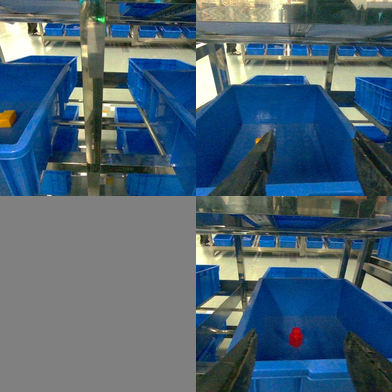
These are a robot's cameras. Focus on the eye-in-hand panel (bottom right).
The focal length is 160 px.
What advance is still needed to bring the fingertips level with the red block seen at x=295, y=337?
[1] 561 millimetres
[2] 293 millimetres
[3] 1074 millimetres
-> [2] 293 millimetres
